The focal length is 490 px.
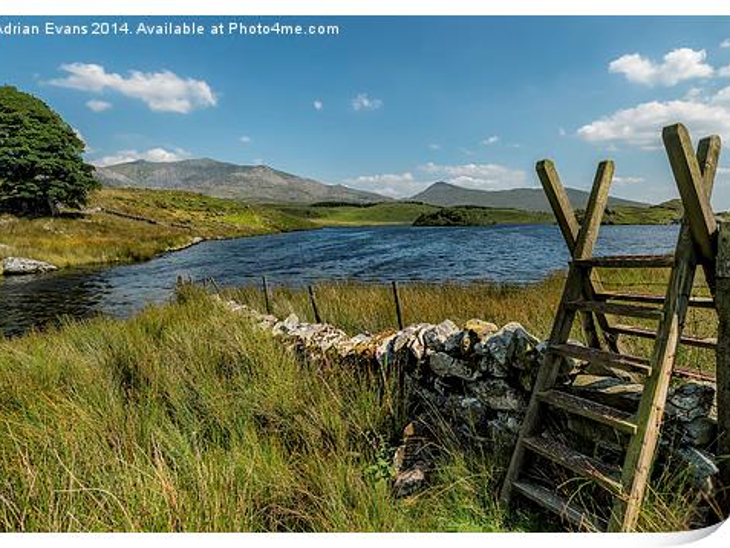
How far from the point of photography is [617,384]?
10.6ft

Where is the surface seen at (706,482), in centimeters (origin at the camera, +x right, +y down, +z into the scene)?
(185, 113, 269)

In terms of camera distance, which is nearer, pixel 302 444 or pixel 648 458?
pixel 648 458

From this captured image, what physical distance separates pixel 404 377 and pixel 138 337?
3940mm

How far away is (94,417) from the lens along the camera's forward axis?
148 inches

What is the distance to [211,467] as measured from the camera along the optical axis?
279cm

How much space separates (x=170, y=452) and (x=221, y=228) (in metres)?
57.4

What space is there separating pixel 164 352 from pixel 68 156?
3501 cm

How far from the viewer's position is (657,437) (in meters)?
2.58

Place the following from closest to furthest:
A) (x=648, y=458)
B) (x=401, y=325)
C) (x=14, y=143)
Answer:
(x=648, y=458) < (x=401, y=325) < (x=14, y=143)

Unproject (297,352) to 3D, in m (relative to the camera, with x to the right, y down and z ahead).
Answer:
(-0.76, 0.89, 5.49)

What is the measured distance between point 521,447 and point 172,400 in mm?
2899

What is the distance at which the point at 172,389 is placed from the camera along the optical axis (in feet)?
14.6

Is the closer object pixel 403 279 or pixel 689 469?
pixel 689 469

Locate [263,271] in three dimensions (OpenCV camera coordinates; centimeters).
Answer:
(-489, -11, 2356)

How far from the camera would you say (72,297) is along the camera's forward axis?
1570 cm

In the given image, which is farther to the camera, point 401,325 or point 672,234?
point 672,234

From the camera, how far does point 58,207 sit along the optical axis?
35.6 metres

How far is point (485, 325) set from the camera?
417 cm

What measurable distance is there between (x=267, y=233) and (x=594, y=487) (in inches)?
2612

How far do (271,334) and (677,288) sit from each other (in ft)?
14.2

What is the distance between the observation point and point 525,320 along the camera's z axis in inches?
266

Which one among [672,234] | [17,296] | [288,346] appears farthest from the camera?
[672,234]
